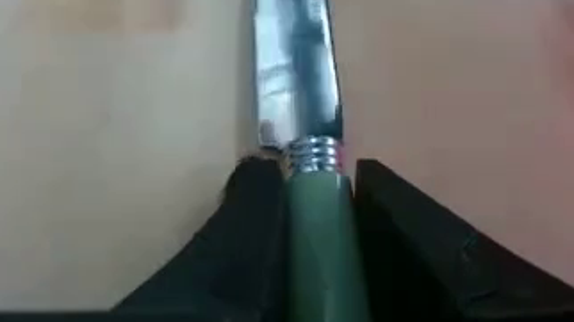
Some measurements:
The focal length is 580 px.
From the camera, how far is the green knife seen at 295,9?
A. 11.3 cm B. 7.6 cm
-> A
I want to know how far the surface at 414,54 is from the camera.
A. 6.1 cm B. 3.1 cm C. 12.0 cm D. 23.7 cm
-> C
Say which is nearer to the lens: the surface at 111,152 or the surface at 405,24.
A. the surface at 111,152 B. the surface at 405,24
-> A
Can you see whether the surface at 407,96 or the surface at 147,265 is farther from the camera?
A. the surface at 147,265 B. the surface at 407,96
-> B
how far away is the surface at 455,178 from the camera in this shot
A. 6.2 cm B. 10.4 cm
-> B
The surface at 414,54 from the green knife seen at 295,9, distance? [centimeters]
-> 2.7 cm
